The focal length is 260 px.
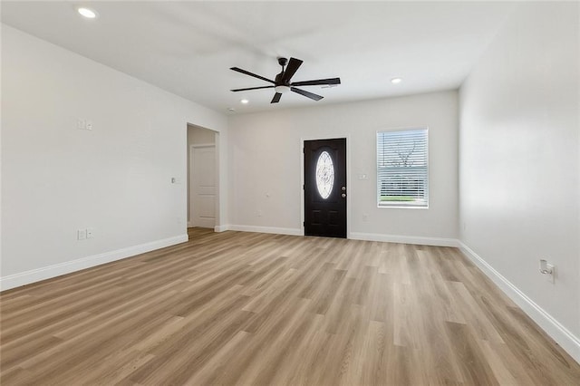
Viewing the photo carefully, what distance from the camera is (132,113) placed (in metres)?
4.26

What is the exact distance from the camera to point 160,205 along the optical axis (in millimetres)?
4801

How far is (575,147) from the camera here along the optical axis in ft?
5.59

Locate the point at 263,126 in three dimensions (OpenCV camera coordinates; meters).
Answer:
(-0.65, -1.63, 6.34)

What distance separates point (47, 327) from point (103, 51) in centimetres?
328

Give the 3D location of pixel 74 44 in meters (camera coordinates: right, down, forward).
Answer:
(-2.72, -1.87, 3.28)

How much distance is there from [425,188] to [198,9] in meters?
4.71

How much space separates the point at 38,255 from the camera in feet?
10.2

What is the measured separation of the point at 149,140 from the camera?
4.55 m

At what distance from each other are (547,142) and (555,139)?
10 centimetres

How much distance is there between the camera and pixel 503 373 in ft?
5.07

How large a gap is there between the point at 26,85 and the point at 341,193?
5093mm

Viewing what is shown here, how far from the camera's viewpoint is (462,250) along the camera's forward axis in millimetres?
4461

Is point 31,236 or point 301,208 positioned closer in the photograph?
point 31,236

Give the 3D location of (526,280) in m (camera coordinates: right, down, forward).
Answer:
(2.12, 0.78, 2.32)

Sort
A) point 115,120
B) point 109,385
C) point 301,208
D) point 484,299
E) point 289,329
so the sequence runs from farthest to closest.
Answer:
point 301,208
point 115,120
point 484,299
point 289,329
point 109,385

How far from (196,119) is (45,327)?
14.6 ft

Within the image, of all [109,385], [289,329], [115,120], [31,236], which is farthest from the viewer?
[115,120]

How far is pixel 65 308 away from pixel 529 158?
442 cm

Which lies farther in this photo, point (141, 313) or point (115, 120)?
point (115, 120)

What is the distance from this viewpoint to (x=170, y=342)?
1868 mm

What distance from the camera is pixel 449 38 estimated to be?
312 cm

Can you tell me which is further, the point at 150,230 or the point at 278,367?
the point at 150,230
